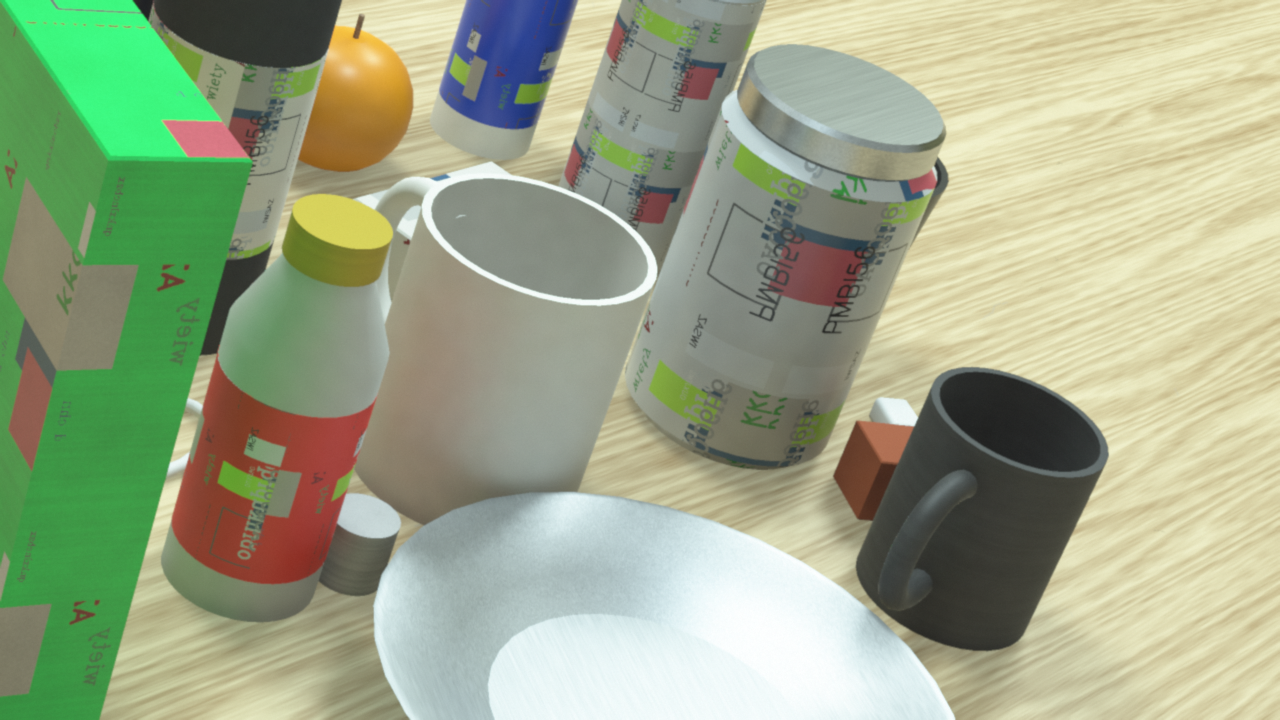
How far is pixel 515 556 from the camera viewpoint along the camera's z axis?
0.88 m

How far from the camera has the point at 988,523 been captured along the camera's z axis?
0.91 meters

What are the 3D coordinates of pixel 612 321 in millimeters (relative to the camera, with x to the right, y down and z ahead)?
(-9, -12, 871)

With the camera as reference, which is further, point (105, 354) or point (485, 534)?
point (485, 534)

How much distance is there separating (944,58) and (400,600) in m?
0.67

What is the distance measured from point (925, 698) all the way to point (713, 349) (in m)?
0.16

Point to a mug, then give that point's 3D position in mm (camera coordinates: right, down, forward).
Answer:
[980,508], at (115, 50, 911)

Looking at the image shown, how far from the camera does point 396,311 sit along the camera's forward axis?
35.07 inches

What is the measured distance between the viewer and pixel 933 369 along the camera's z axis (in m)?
1.11

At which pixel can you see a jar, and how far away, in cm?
[784, 256], 94.5 cm

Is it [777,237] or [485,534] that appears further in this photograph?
[777,237]

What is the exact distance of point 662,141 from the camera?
105.0 cm

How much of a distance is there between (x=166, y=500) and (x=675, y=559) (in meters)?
0.17

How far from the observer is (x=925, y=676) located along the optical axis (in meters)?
0.88

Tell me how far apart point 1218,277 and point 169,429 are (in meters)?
0.71

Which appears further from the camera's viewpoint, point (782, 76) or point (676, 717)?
point (782, 76)

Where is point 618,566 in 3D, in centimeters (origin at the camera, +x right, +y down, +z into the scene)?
(-0.7, 6.8, 89.5)

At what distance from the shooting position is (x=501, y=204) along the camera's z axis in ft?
3.03

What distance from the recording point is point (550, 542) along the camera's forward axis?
2.912ft
